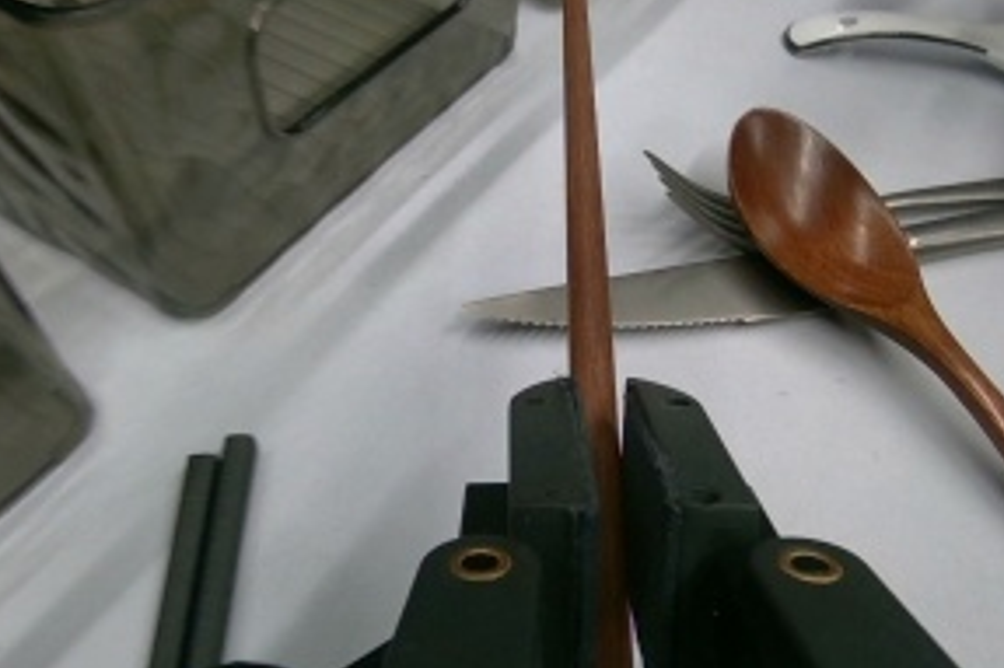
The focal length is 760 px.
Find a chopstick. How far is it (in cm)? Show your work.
Pixel: (190, 641)
Edges: (170, 569), (231, 580)
Size in pixels = √((231 - 170)² + (580 - 569)²) = 62 px
Actual size ≈ 1.2 cm
Depth = focal length × actual size / size in pixels = 760 × 1.2 / 62 = 14.7 cm
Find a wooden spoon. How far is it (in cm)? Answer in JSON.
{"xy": [823, 225], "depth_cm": 19.4}
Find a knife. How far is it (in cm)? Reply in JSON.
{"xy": [725, 292], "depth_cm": 19.6}
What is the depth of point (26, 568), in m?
0.146
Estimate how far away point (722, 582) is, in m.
0.075
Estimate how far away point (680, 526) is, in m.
0.074
